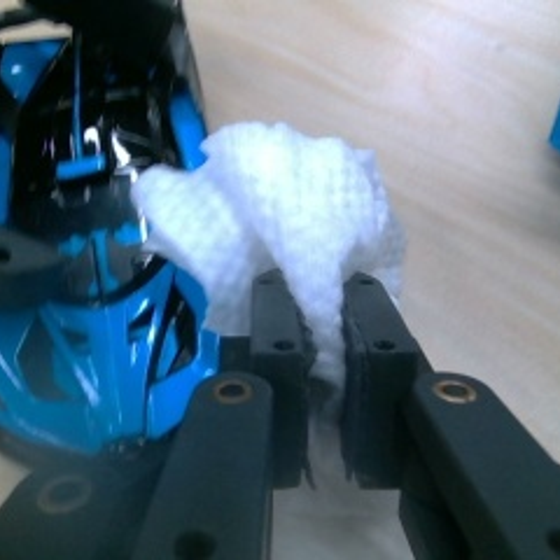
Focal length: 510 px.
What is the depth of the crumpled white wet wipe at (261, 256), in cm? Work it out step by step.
Real span ≈ 4.2 cm
Opposite edges: (212, 327), (341, 141)
Apparent span = sqrt((341 - 212)^2 + (327 - 141)^2) = 226 px
Distance from the camera = focal length * real span / apparent span = 510 * 4.2 / 226 = 9.5 cm
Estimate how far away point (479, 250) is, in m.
0.139
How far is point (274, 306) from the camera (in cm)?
8.2
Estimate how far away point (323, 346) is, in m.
0.081
